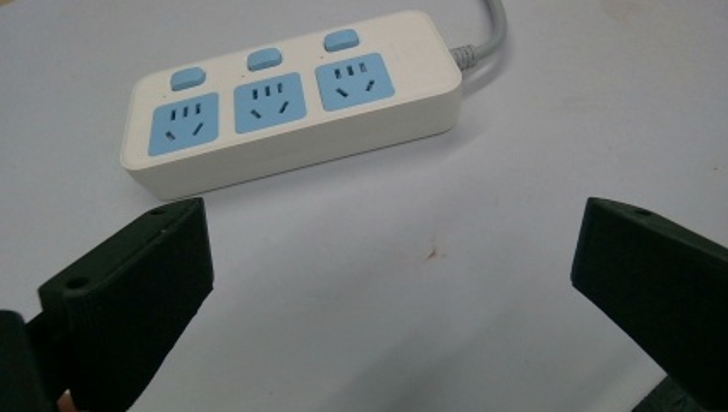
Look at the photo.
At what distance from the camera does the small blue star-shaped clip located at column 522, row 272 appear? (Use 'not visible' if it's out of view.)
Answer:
not visible
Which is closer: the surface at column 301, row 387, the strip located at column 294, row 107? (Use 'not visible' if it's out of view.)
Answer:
The surface at column 301, row 387.
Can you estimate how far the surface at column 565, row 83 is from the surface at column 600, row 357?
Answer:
Approximately 14.3 centimeters.
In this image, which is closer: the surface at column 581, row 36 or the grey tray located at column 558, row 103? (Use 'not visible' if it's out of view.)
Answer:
not visible
